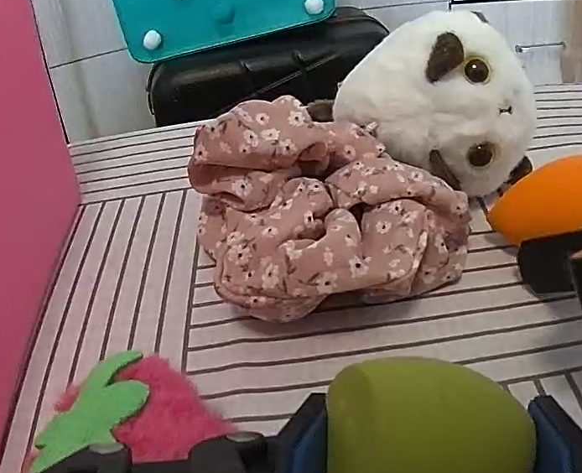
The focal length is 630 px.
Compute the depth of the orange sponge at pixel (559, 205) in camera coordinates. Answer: 19.7 cm
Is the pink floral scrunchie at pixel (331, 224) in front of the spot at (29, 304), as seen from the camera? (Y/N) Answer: Y
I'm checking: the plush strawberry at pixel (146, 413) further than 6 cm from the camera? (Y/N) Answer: Y
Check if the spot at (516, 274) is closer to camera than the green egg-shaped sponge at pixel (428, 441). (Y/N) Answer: N
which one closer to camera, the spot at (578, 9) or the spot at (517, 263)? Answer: the spot at (517, 263)
